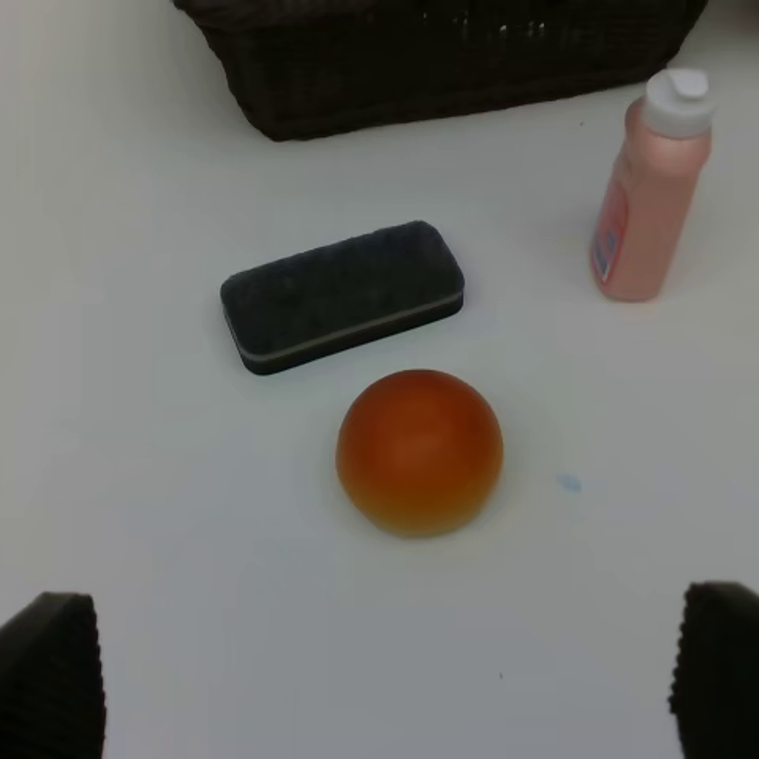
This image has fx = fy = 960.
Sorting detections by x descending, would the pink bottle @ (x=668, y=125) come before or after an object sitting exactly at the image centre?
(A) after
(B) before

(B)

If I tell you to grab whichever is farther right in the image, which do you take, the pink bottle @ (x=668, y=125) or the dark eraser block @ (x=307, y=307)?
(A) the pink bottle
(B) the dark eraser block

(A)

